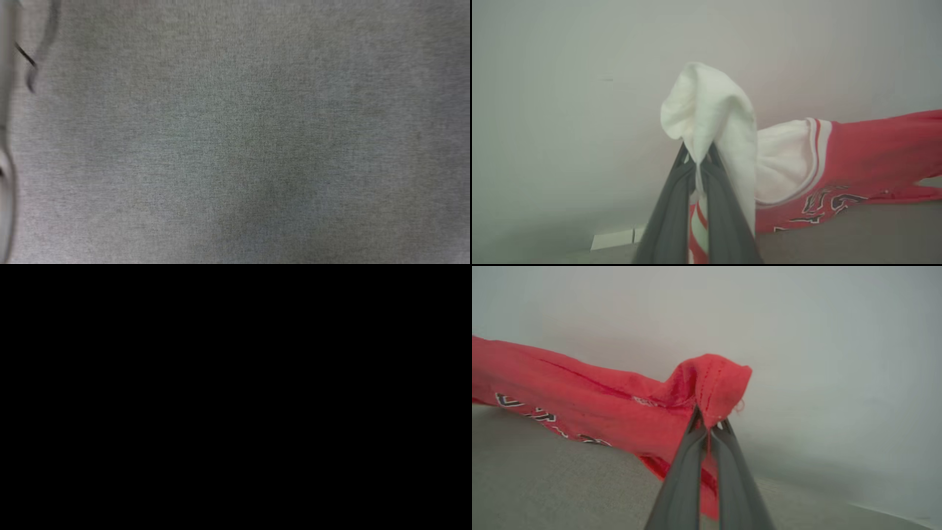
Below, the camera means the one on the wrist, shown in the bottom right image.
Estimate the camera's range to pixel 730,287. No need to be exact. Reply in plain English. Estimated at 0.20 m.
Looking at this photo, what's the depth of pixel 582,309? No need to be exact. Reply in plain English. Around 0.27 m.
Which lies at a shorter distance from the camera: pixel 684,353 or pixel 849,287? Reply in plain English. The closer one is pixel 849,287.
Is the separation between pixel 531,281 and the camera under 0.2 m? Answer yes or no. No
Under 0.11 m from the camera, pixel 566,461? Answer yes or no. No
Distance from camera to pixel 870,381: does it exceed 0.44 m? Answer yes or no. No
